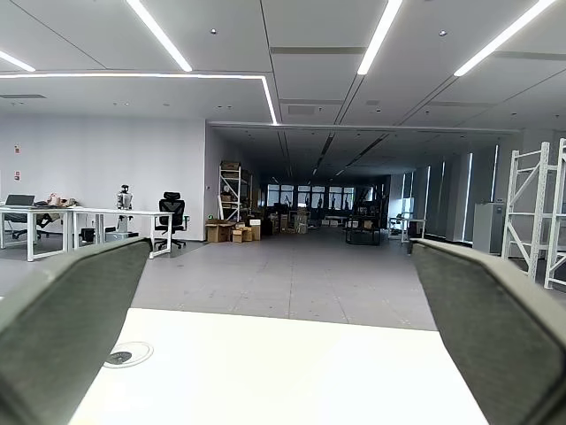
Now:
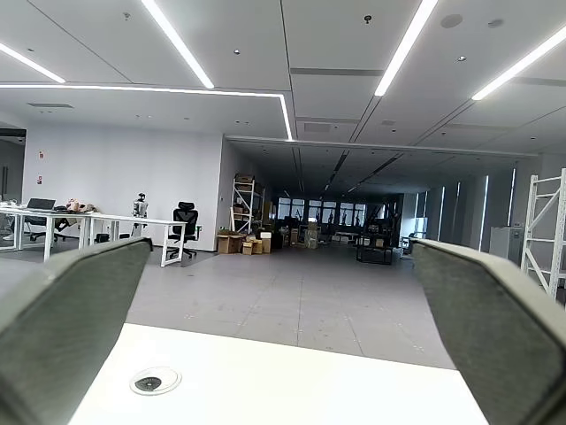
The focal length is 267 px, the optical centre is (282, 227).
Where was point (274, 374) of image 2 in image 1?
[249, 343]
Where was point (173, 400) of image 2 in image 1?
[144, 371]
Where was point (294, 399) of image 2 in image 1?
[266, 363]
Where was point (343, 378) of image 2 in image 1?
[317, 342]
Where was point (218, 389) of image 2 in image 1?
[191, 358]
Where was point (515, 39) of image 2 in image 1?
[494, 12]
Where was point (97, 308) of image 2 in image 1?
on the gripper
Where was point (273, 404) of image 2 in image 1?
[246, 368]
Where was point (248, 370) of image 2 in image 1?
[223, 340]
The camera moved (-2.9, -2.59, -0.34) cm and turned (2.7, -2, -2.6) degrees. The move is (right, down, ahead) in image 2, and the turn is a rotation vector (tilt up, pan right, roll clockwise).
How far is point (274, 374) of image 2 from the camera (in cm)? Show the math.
In image 1: (249, 343)
Lens distortion: small
Corrected for the turn = (249, 343) rotated by (-2.7, 2, 2.6) degrees = (252, 356)
Shift in x = 252 - 274 = -22 px
Pixels from centre = 252 - 282 = -30 px
Depth = (focal length * move right - pixels from centre * move ahead) / shift = (267 * (-2.9) - (-30) * (-0.34)) / (-22) = (-774.3 - 10.2) / (-22) = -784.5 / (-22) = 35.7 cm
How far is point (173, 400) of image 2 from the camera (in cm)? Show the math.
In image 1: (144, 371)
Lens distortion: small
Corrected for the turn = (144, 371) rotated by (-2.7, 2, 2.6) degrees = (145, 379)
Shift in x = 145 - 173 = -28 px
Pixels from centre = 145 - 282 = -137 px
Depth = (focal length * move right - pixels from centre * move ahead) / shift = (267 * (-2.9) - (-137) * (-0.34)) / (-28) = (-774.3 - 46.58) / (-28) = -820.88 / (-28) = 29.3 cm
